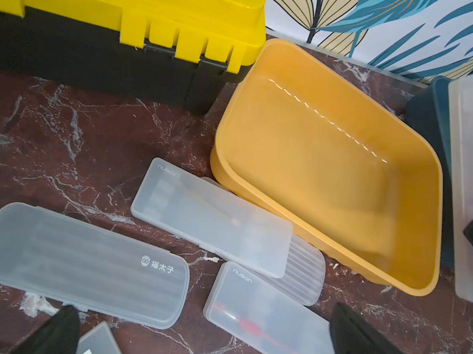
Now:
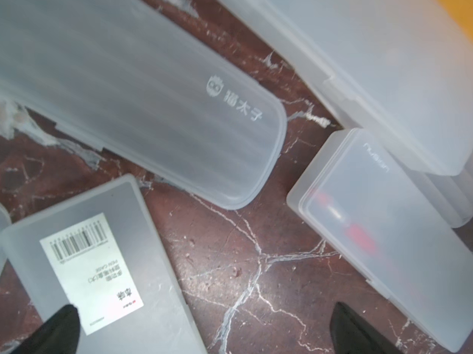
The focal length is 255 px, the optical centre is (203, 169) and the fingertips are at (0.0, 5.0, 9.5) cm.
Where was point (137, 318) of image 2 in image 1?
out of view
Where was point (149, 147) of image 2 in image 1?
[114, 302]
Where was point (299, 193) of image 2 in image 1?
[206, 307]
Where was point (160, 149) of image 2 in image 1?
[120, 302]
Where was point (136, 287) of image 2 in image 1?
out of view
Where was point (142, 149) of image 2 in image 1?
[110, 304]
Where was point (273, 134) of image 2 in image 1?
[183, 276]
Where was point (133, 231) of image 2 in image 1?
out of view
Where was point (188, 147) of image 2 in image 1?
[135, 296]
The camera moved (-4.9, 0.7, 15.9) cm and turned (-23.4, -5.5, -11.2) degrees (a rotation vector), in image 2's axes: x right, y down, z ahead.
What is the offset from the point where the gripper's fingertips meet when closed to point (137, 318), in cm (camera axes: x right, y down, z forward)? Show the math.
Match in image 1: out of view, so can't triangulate
Depth by eye ≈ 15.0 cm
Right of the camera ≈ -3.9 cm
Down from the camera ≈ 8.2 cm
From the fingertips = (right, down, depth) - fingertips = (-3.9, 8.2, 15.0) - (0.0, 5.0, 9.5) = (-3.9, 3.2, 5.5) cm
Between the fingers? no
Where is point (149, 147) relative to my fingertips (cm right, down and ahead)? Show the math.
Match in image 1: (114, 302)
Lens distortion: small, but non-square pixels can throw off triangulation
Depth by eye ≈ 14.7 cm
Right of the camera = (x - centre x) × depth / focal length = (149 - 203) × 14.7 / 255 = -3.1 cm
Down from the camera = (y - centre y) × depth / focal length = (147 - 169) × 14.7 / 255 = -1.3 cm
From the fingertips = (right, down, depth) - fingertips = (-3.1, -1.3, 14.7) - (0.0, 5.0, 9.5) = (-3.1, -6.3, 5.2) cm
Between the fingers? no
